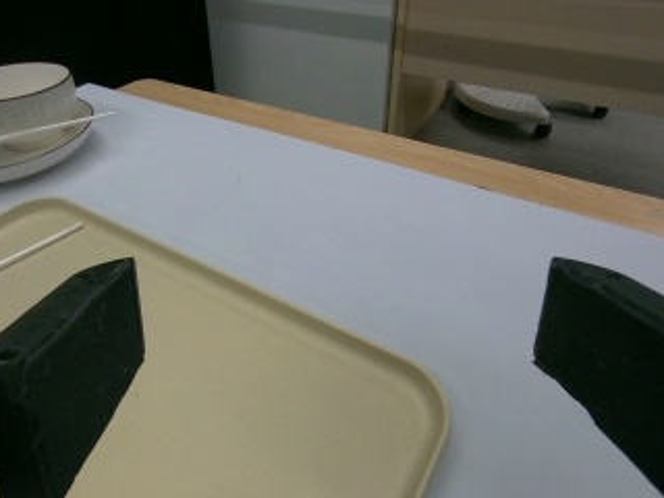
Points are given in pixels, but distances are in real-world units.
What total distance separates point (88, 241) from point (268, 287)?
15.5cm

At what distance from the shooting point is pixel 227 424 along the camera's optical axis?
0.231 m

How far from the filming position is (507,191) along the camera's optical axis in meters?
0.428

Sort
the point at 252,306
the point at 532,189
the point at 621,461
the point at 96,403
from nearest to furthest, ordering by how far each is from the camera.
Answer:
the point at 96,403 → the point at 621,461 → the point at 252,306 → the point at 532,189

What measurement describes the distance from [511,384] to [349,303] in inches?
4.13

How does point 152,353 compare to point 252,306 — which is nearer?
point 152,353

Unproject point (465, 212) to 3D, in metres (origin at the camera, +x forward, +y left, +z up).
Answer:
(0.380, -0.109, 0.030)

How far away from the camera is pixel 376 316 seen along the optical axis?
0.293 m

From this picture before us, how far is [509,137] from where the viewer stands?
1.739 metres

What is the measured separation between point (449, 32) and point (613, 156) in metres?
0.776

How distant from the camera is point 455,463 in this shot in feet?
0.726

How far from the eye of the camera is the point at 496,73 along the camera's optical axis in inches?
51.39

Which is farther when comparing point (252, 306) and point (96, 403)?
point (252, 306)

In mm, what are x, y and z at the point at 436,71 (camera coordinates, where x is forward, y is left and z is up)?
(1380, -312, 534)

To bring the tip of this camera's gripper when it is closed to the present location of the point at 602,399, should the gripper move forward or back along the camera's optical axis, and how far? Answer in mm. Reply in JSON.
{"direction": "back", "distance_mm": 30}

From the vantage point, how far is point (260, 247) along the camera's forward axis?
13.47 inches

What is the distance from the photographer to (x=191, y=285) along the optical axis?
307 mm

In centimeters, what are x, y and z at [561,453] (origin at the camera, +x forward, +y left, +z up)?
(22.7, -11.1, -9.9)

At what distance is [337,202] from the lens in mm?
390

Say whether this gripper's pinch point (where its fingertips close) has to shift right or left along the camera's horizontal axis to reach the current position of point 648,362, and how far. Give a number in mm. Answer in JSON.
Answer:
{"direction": "right", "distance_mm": 48}

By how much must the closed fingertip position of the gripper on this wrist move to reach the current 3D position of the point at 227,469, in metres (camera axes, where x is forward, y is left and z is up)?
(0.101, 0.051, -0.100)

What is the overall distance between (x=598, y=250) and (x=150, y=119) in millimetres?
473

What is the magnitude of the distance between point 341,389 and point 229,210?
0.634ft

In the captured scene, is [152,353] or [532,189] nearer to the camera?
[152,353]

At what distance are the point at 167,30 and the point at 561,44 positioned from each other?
3.648ft

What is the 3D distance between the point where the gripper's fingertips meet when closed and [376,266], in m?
0.218

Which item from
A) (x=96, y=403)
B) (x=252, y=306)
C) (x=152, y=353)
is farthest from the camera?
(x=252, y=306)
